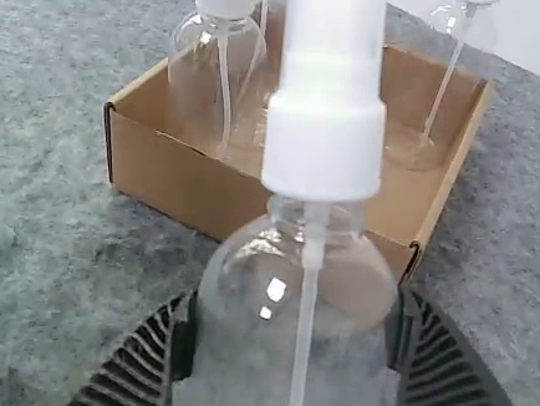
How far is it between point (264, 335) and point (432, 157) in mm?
226

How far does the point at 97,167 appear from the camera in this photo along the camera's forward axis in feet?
0.955

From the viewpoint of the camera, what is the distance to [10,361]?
22.2 cm

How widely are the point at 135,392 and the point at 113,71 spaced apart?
0.280 meters

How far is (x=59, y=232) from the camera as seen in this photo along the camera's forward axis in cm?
26.4

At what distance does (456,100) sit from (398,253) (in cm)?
12.3

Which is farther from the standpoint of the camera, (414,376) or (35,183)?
(35,183)

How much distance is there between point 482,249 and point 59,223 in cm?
20.6

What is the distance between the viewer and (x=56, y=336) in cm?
23.1

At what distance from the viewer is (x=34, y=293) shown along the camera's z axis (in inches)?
9.56

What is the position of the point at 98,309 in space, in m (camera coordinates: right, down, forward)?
(-0.072, 0.045, 0.240)

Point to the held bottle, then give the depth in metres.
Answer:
[294,353], 0.113 metres

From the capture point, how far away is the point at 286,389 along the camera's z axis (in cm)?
11.5

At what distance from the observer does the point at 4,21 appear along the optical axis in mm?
366

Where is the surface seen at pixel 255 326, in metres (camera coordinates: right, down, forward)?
(-0.003, 0.025, 0.113)

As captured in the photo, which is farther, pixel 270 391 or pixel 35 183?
pixel 35 183

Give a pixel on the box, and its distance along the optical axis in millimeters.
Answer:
(169,158), 242 millimeters

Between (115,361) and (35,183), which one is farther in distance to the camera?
(35,183)

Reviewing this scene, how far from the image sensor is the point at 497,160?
332 millimetres
